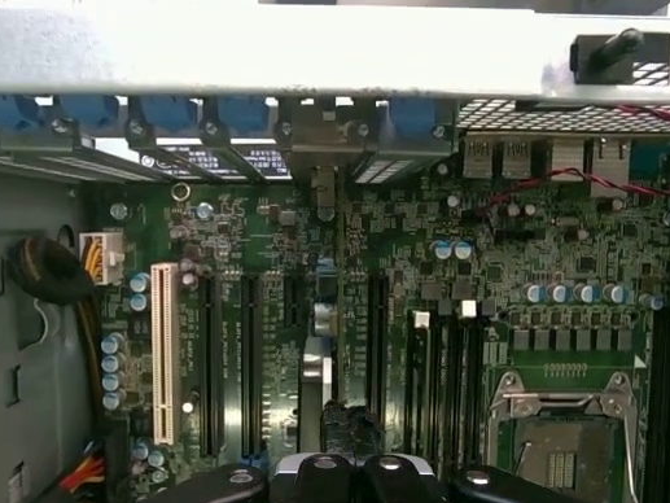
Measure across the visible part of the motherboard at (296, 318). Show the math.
Real span ≈ 27.5 cm
Edge pixels: (102, 310), (653, 335)
Span in pixels = sqrt((653 - 102)^2 + (335 - 310)^2) = 552 px
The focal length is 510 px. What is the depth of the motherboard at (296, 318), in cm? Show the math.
Distance = focal length * real span / span in pixels = 510 * 27.5 / 552 = 25.4 cm
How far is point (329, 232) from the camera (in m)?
0.25
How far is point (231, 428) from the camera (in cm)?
25.4
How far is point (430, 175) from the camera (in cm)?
24.6
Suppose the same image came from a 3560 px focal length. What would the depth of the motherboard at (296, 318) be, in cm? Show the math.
Distance = focal length * real span / span in pixels = 3560 * 27.5 / 552 = 177.4 cm
